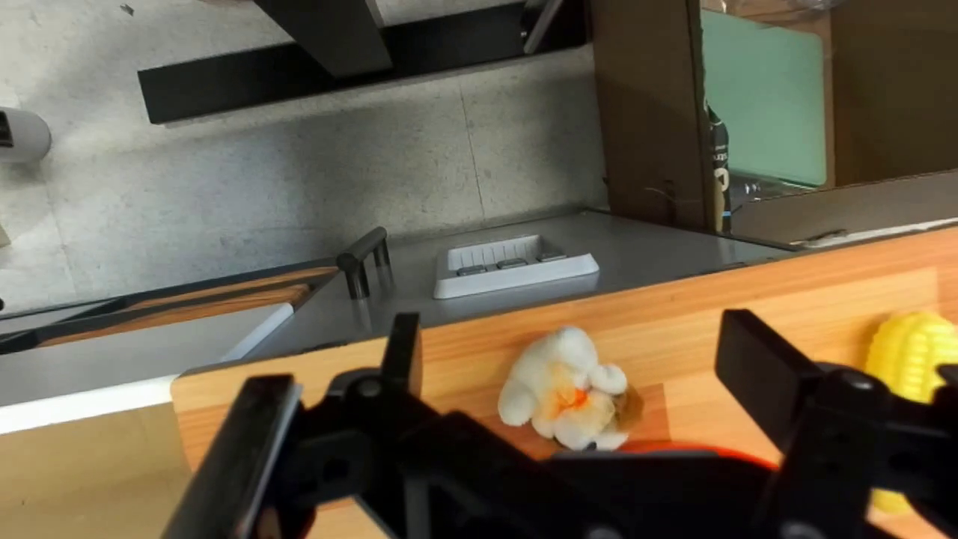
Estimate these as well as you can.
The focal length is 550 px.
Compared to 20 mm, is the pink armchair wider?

No pink armchair in view, so I can't say.

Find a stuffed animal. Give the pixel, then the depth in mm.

(551, 379), 213 mm

